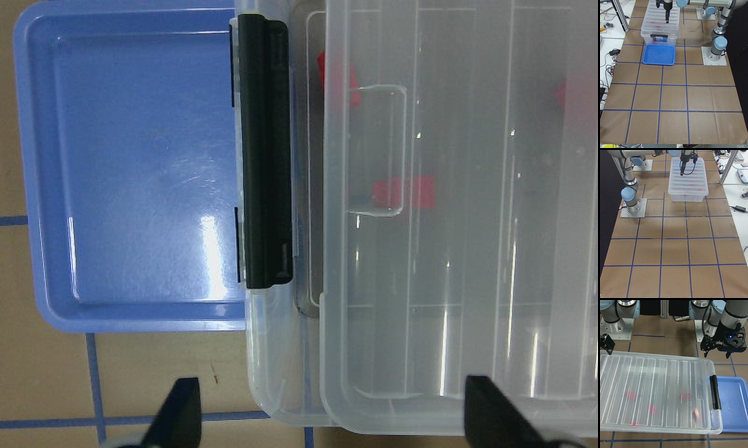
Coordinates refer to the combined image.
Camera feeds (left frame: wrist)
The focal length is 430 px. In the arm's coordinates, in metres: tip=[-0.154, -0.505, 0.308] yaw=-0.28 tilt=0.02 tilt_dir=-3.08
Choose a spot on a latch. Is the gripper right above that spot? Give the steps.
Latch: at (265, 150)
Spot straight below the gripper: (318, 246)
Error right in the picture ≈ -0.038 m
Error up in the picture ≈ 0.093 m
Picture right, in the arm's axes = (cos(yaw), sin(yaw)) = (cos(-0.28), sin(-0.28)) = (0.961, -0.276)
Picture up, in the arm's axes = (-sin(yaw), cos(yaw)) = (0.276, 0.961)
Move = error right × picture right + error up × picture up = -0.038 × (0.961, -0.276) + 0.093 × (0.276, 0.961) = (-0.011, 0.100) m
New position = tip + move = (-0.154, -0.505) + (-0.011, 0.100) = (-0.165, -0.405) m
Length of the move = √((-0.011)² + 0.100²) = 0.101 m
Lined up (within 0.02 m)? 0.101 ≥ 0.02, so no
